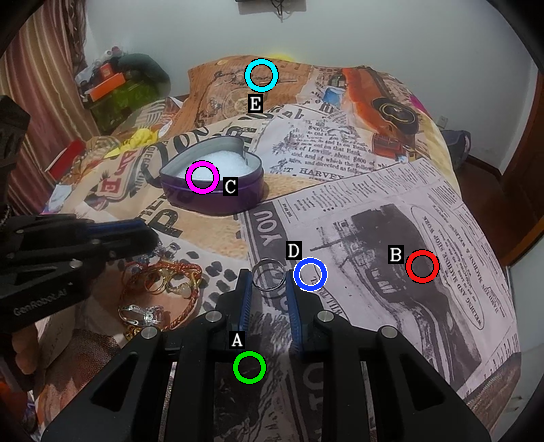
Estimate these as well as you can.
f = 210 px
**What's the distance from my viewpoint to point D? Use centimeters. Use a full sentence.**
Point D appears at a camera distance of 13.9cm.

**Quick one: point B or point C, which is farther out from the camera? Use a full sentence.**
Of point C and point B, the camera is farther from point C.

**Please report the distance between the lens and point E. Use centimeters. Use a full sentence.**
In this image, the depth of point E is roughly 49.5cm.

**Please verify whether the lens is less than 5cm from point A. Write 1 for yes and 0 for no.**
0

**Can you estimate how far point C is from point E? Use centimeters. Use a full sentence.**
The straight-line distance between point E and point C is 49.0cm.

